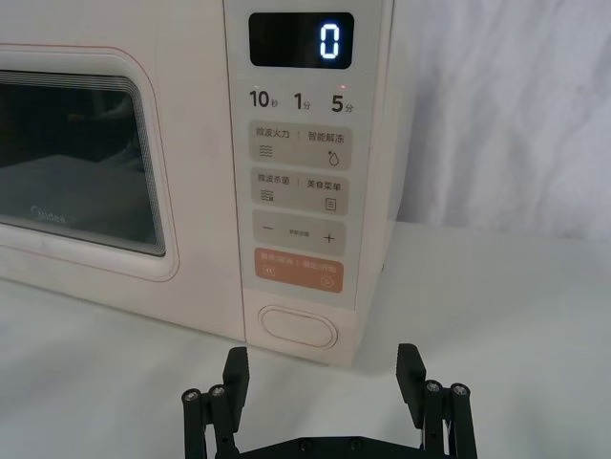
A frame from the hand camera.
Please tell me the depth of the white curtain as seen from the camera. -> 52.0 centimetres
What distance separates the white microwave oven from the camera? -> 22.5 centimetres
